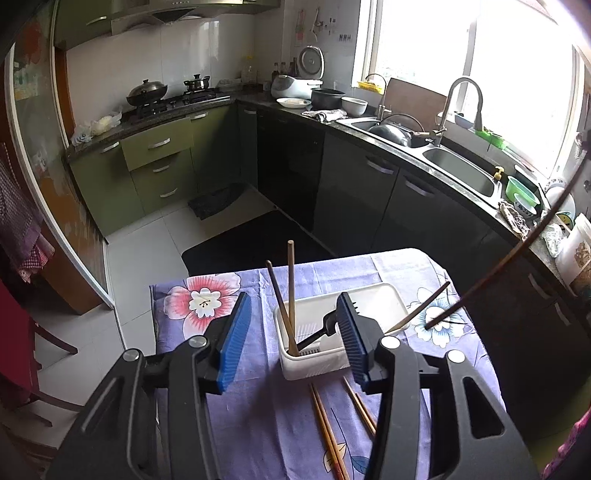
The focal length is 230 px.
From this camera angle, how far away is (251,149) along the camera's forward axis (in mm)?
1584

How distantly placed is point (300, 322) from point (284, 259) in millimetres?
1132

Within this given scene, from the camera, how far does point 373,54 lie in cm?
114.8

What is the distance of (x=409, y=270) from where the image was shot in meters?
0.475

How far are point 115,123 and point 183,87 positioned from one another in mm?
708

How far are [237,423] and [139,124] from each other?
1.559 metres

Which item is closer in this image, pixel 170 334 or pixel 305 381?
pixel 305 381

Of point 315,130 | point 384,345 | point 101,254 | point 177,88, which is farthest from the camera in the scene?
point 177,88

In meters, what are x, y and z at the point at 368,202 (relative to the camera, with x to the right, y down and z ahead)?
(0.327, -0.167, 0.981)

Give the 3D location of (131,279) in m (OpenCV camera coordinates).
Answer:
(-1.065, 0.252, 1.200)

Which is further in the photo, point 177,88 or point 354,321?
point 177,88

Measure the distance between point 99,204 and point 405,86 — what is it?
2127mm

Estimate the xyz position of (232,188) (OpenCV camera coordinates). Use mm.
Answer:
(-541, -439, 1885)

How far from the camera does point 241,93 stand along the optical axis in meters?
1.539

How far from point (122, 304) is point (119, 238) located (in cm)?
64.4

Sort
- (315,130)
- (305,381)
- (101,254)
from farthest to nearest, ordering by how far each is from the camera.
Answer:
(101,254)
(315,130)
(305,381)

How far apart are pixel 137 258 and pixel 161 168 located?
649 mm

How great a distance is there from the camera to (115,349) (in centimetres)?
85.9

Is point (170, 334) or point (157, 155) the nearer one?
point (170, 334)

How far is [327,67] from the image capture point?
4.336ft

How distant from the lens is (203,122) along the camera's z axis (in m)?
1.357

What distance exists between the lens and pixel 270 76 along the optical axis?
1.666 metres

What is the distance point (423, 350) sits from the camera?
1.117 feet
